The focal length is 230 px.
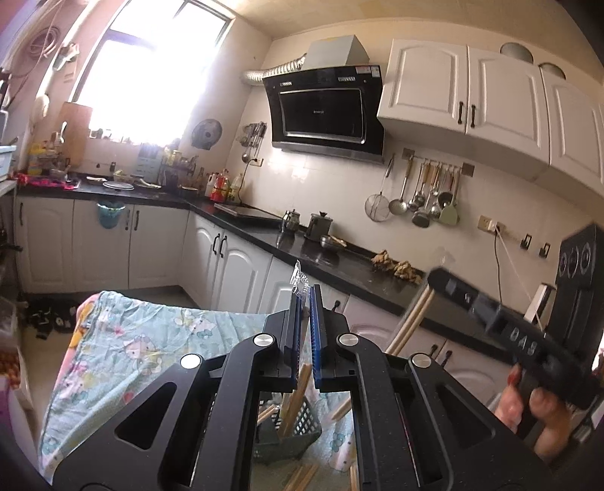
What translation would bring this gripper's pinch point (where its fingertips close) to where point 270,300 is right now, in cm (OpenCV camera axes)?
(-14.0, 23.8, 90.0)

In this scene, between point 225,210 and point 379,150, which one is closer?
point 379,150

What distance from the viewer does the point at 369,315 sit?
0.76 m

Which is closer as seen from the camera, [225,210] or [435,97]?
[435,97]

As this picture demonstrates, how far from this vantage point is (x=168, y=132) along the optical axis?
159.9cm

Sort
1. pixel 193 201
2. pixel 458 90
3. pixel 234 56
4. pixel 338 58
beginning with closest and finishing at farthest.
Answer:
pixel 458 90 < pixel 338 58 < pixel 193 201 < pixel 234 56

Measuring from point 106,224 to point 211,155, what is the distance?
4.041 feet

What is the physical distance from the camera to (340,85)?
110.4cm

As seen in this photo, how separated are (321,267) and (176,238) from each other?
1.11 metres

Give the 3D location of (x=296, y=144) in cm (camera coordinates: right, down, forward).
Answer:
(-3.9, -68.0, 155.9)

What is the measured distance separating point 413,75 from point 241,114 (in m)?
1.72

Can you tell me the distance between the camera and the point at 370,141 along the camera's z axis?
1.21 meters

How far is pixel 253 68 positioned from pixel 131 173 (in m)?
1.62

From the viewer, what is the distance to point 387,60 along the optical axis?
1.18 metres

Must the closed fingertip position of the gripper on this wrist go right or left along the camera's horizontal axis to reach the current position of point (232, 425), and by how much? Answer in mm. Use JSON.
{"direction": "left", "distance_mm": 16}

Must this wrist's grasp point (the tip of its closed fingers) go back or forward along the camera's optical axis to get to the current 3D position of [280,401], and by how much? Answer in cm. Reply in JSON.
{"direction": "forward", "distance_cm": 16.8}

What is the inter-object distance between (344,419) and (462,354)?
0.47 metres

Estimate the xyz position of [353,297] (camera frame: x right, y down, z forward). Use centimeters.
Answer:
(18.4, 20.1, 79.8)

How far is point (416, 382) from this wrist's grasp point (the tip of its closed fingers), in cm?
8.4

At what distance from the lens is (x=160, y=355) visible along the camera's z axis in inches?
15.94

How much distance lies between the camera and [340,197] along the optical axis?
4.749 feet

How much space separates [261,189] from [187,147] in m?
0.79

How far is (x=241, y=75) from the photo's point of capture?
6.126 ft

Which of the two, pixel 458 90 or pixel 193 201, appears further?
pixel 193 201

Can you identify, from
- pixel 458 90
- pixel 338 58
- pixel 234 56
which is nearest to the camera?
pixel 458 90

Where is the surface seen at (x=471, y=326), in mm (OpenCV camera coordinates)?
(590, 300, 611)

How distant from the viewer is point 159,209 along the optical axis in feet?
4.18
